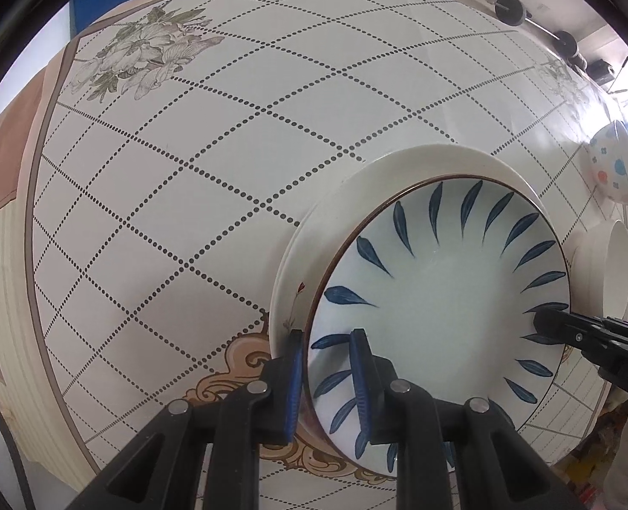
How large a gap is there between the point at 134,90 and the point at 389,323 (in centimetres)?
26.3

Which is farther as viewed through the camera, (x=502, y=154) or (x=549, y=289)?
(x=502, y=154)

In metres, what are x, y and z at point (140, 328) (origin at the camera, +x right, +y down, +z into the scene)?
(-0.125, 0.051, 0.152)

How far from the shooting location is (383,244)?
124mm

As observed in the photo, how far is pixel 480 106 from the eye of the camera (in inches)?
6.31

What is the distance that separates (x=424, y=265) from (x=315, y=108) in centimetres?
12.1

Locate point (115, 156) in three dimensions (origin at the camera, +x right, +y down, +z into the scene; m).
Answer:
(-0.154, -0.078, 0.148)

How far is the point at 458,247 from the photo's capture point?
13.5cm

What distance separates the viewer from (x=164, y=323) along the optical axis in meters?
0.153

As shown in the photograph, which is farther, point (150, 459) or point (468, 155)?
point (468, 155)

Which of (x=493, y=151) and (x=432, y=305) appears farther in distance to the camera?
(x=493, y=151)

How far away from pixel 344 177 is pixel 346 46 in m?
0.115

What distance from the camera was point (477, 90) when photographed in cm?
16.0

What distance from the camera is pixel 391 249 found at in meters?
0.127

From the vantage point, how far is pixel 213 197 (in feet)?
0.503

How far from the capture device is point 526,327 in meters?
0.136

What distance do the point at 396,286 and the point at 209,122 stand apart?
159 millimetres

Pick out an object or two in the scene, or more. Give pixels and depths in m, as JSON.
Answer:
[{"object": "table", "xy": [195, 170], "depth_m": 0.152}]
